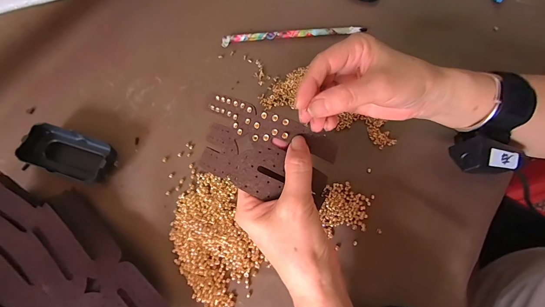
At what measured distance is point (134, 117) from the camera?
14.77 inches

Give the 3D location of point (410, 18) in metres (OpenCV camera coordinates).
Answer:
(0.198, -0.192, 0.408)

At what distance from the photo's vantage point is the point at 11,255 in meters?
0.282

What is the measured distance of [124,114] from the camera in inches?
14.85

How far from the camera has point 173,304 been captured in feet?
0.902

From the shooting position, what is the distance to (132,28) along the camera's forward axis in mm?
425

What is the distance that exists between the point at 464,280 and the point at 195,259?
0.264 meters

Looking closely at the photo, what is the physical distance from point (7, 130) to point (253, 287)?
37.7 cm

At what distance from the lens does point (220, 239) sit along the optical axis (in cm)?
29.8

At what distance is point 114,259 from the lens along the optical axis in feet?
0.911

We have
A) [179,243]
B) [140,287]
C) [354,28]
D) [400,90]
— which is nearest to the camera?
[400,90]

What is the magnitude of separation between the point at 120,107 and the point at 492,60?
1.674 feet

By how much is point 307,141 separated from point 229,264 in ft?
0.504

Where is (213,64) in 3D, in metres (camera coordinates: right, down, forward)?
(-0.083, -0.126, 0.402)

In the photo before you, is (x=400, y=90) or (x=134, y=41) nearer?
(x=400, y=90)

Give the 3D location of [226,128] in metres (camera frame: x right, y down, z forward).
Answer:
(-0.040, -0.021, 0.249)

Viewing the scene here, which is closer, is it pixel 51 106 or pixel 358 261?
pixel 358 261

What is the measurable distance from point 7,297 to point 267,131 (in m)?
0.287

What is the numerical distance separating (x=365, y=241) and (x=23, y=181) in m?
0.400

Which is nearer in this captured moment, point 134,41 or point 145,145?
point 145,145

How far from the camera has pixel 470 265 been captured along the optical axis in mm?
276

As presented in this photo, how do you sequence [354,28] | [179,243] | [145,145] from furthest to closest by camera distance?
[354,28] > [145,145] > [179,243]

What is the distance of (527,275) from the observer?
0.990ft
